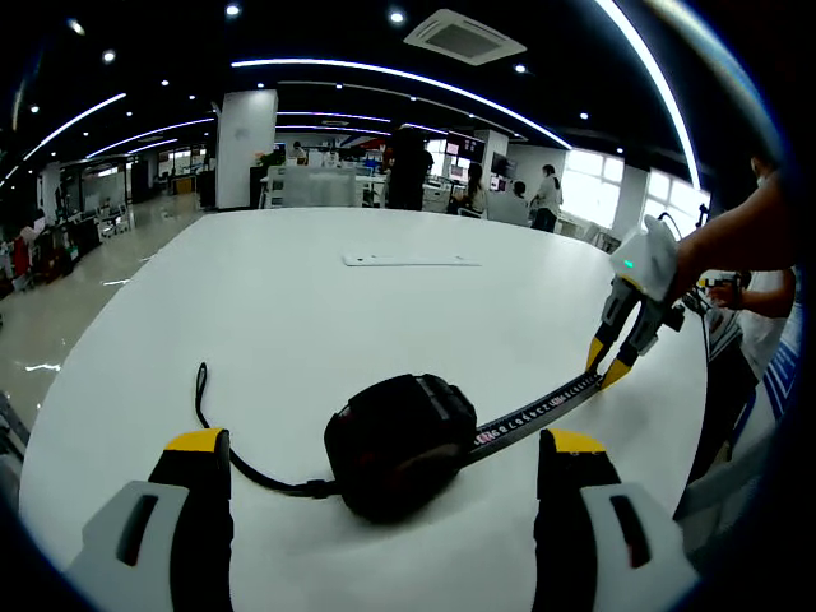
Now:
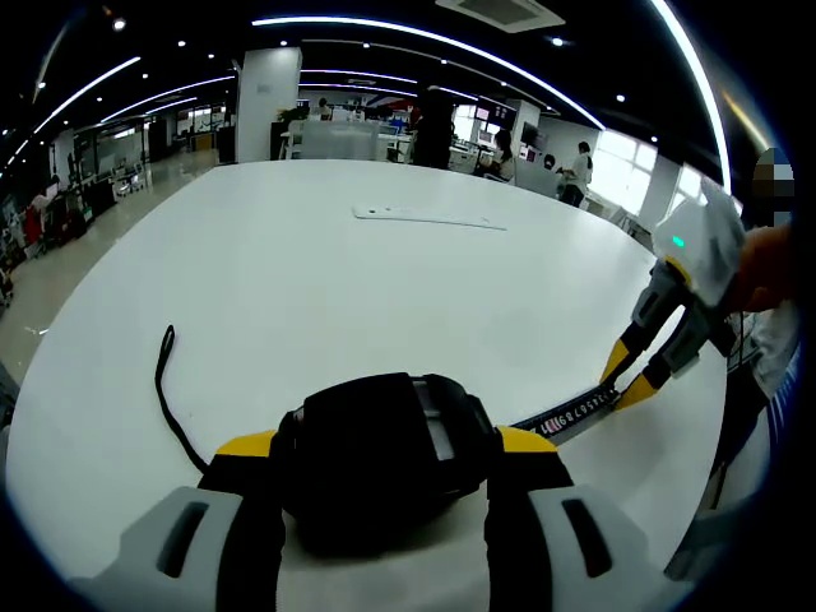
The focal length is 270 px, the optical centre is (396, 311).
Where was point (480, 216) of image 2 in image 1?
[456, 254]
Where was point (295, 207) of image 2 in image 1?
[291, 257]
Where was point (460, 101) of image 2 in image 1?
[431, 136]
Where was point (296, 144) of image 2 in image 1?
[275, 190]
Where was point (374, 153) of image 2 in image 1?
[351, 197]
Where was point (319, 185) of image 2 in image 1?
[308, 235]
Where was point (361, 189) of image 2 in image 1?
[347, 237]
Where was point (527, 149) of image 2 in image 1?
[497, 179]
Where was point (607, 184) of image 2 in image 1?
[578, 202]
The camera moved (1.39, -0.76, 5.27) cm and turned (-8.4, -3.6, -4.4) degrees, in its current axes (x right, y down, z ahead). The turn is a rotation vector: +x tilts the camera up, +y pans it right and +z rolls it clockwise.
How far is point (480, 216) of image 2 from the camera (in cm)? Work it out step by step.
Same point in image 1: (456, 254)
Lens distortion: too large to triangulate
Depth by eye ~ 52.3 cm
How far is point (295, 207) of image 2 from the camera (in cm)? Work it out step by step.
Same point in image 1: (291, 257)
Lens distortion: too large to triangulate
Depth by eye ~ 40.7 cm
